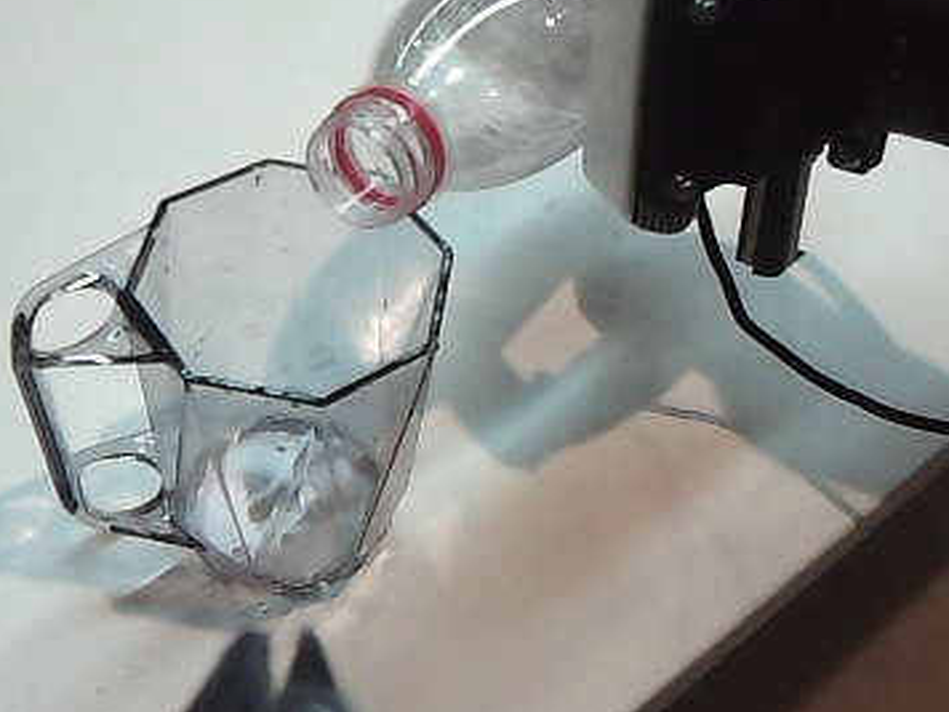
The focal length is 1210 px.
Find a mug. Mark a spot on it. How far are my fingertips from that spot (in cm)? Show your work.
Where the fingertips would meet: pixel (277, 680), depth ≈ 9.5 cm
Mug: pixel (275, 326), depth ≈ 34.0 cm
Ahead = object depth − fingertip depth = 34.0 − 9.5 = 24.5 cm
Right of the fingertips ≈ -2.5 cm
Down from the fingertips ≈ -0.1 cm
Distance = √(ahead² + right² + down²) = √(24.5² + (-2.5)² + (-0.1)²) = 24.6 cm
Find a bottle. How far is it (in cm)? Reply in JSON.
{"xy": [470, 105], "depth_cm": 31.0}
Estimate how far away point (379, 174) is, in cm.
30.3
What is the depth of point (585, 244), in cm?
45.4
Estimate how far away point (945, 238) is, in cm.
47.4
